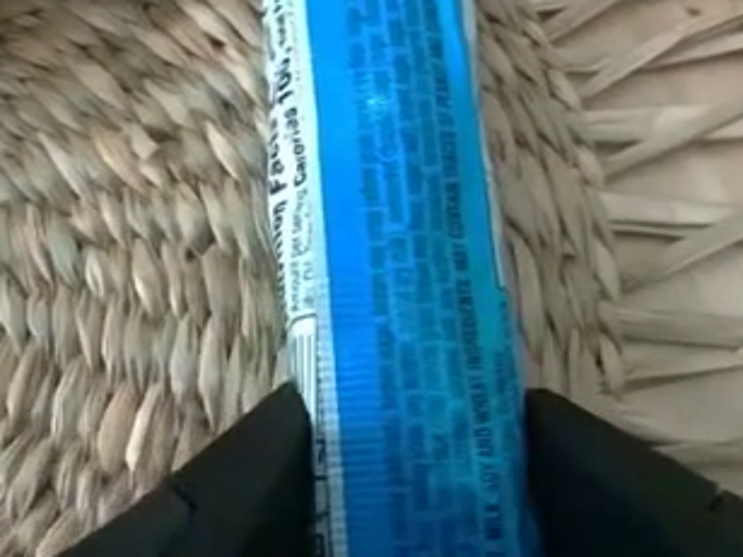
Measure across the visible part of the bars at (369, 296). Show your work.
True span ~ 2.8 cm
Edge pixels: (288, 306), (506, 280)
Span in the image = sqrt((506 - 288)**2 + (306 - 280)**2) = 220 px
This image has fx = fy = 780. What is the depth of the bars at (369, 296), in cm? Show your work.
Depth = focal length * true span / span in the image = 780 * 2.8 / 220 = 9.9 cm
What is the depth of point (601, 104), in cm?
12.7
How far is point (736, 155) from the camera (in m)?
0.12
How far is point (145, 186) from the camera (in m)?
0.12
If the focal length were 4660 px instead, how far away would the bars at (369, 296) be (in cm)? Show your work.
Depth = focal length * true span / span in the image = 4660 * 2.8 / 220 = 59.3 cm
